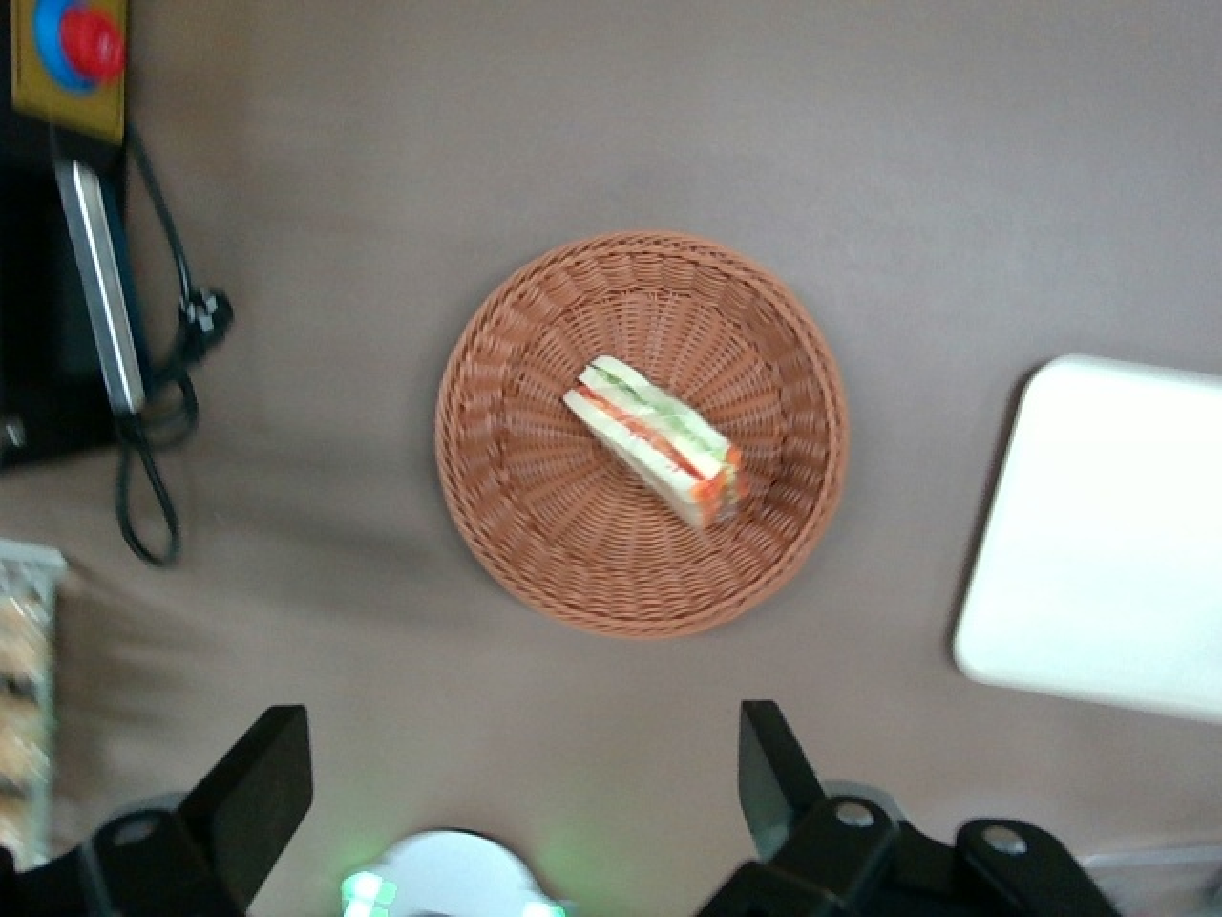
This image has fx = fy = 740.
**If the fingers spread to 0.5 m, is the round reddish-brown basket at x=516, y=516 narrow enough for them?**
yes

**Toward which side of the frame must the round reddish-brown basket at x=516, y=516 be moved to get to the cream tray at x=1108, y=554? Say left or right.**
right

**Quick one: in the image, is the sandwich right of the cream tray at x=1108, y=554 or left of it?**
left

